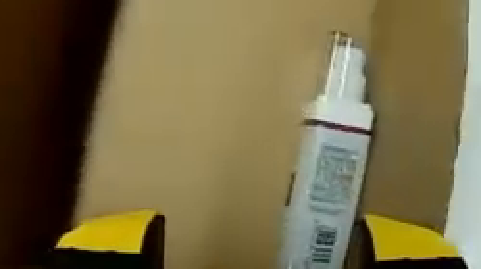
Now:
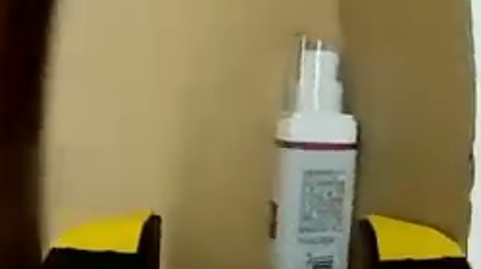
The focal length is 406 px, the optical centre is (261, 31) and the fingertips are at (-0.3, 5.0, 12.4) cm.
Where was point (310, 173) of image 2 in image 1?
[327, 149]
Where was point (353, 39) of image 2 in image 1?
[380, 41]
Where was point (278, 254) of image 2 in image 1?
[289, 219]
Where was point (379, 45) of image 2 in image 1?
[398, 47]
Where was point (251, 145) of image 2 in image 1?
[281, 124]
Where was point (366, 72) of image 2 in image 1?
[387, 68]
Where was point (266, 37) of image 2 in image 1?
[305, 34]
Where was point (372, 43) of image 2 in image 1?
[393, 45]
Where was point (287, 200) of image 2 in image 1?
[304, 171]
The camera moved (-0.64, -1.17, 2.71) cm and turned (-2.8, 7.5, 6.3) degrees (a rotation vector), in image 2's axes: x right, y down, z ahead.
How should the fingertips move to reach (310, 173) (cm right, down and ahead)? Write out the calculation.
In image 1: (327, 149)
Lens distortion: small
Without the rotation = (327, 149) rotated by (2.8, -7.5, -6.3) degrees = (284, 121)
Disparity in y = 121 - 173 = -52 px
Pixels from centre = 121 - 31 = 90 px
Depth = (focal length * move down - pixels from centre * move ahead) / disparity = (406 * (-1.17) - 90 * 2.71) / (-52) = (-475.02 - 243.9) / (-52) = -718.92 / (-52) = 13.8 cm
Right of the camera ~ 1.8 cm
Down from the camera ~ 5.1 cm
From the fingertips = (right, down, depth) - fingertips = (1.8, 5.1, 13.8) - (-0.3, 5.0, 12.4) = (2.1, 0.1, 1.4) cm
Between the fingers? maybe
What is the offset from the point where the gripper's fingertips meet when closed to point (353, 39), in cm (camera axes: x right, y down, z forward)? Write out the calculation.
In image 1: (380, 41)
Lens distortion: too large to triangulate
Depth by eye ~ 16.4 cm
Right of the camera = (x - centre x) * depth / focal length = (353 - 261) * 16.4 / 406 = 3.7 cm
Down from the camera = (y - centre y) * depth / focal length = (39 - 31) * 16.4 / 406 = 0.3 cm
From the fingertips = (right, down, depth) - fingertips = (3.7, 0.3, 16.4) - (-0.3, 5.0, 12.4) = (4.0, -4.7, 4.0) cm
Between the fingers? no
